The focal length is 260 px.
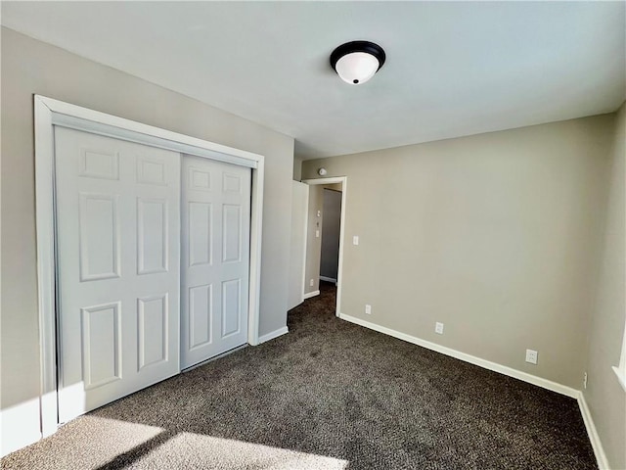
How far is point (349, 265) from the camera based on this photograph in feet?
12.2

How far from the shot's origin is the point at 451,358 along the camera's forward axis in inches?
109

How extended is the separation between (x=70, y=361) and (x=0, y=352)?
0.36 m

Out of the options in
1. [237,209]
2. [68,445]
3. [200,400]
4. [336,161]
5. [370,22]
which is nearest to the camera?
[370,22]

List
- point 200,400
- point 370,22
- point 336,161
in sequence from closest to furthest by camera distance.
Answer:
point 370,22, point 200,400, point 336,161

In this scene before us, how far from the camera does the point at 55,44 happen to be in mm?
1527

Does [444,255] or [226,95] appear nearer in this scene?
[226,95]

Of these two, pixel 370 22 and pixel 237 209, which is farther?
pixel 237 209

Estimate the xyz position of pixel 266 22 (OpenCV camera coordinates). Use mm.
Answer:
(-224, -1027, 1267)

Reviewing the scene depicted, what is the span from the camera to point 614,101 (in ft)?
6.12

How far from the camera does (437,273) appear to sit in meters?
2.94

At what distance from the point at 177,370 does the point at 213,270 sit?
892 millimetres

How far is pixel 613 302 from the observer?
169cm

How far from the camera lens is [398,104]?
2084 mm

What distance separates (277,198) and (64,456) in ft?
7.92

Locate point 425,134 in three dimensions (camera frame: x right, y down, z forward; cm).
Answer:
(119, -106, 277)

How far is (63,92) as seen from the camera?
1584 millimetres

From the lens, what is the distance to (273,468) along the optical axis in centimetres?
147

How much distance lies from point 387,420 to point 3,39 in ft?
10.6

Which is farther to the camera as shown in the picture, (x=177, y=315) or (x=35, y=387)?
(x=177, y=315)

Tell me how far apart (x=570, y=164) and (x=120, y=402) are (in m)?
4.01

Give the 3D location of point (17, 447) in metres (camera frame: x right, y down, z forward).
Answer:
(-1.71, 1.23, 1.51)

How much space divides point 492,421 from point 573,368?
992 mm
